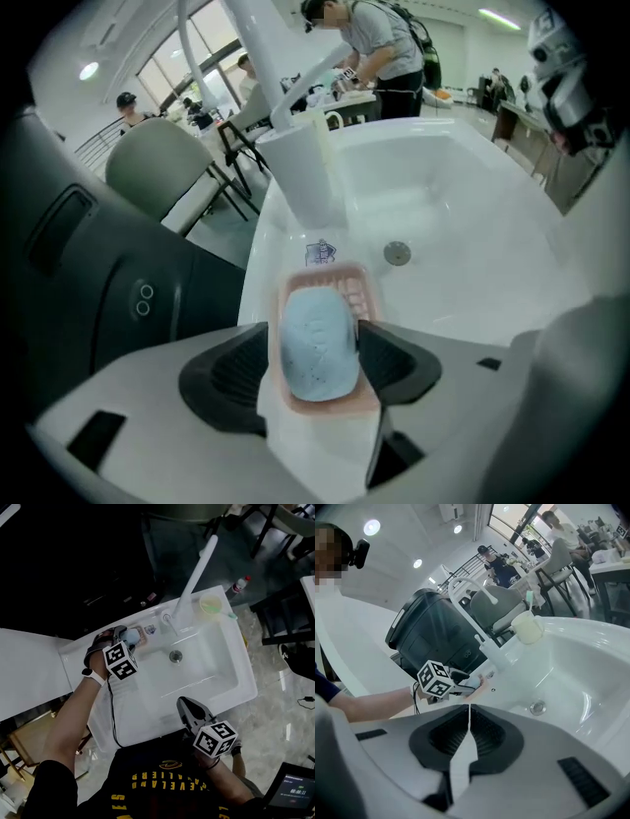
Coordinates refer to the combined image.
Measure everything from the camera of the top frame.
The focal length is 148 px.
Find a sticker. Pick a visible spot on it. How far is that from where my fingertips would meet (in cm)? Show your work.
Where the fingertips would meet: pixel (323, 319), depth: about 11.0 cm
Sticker: pixel (320, 253), depth: about 16.6 cm
Ahead = object depth - fingertip depth = 16.6 - 11.0 = 5.6 cm
Right of the fingertips: about 0.0 cm
Down from the fingertips: about -5.1 cm
Total distance = sqrt(ahead^2 + right^2 + down^2) = sqrt(5.6^2 + 0.0^2 + (-5.1)^2) = 7.6 cm
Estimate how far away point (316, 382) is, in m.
0.074
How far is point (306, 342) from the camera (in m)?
0.081
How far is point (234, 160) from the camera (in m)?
0.992
